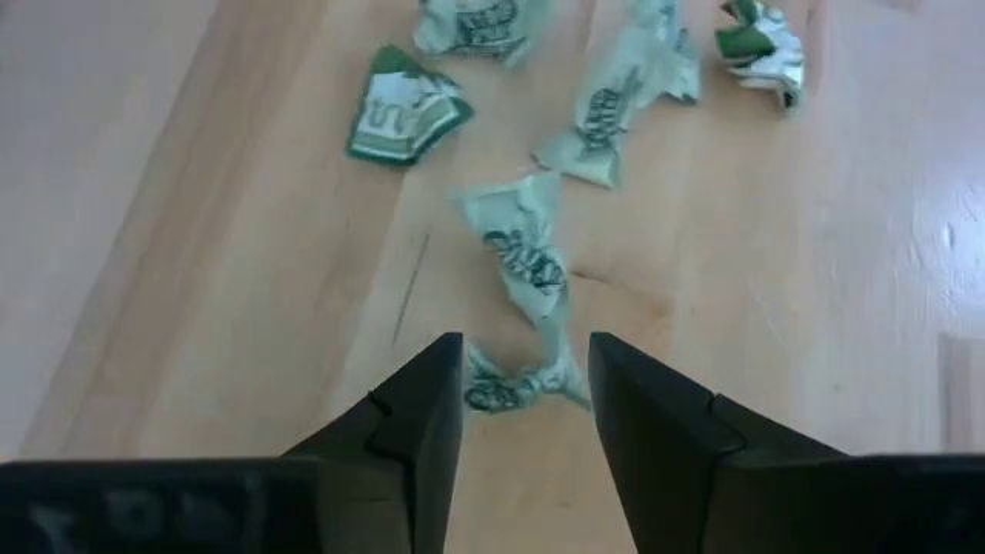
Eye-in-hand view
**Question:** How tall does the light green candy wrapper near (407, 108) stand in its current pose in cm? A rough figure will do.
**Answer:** 2

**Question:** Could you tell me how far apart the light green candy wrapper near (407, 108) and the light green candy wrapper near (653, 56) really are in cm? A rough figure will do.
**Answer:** 7

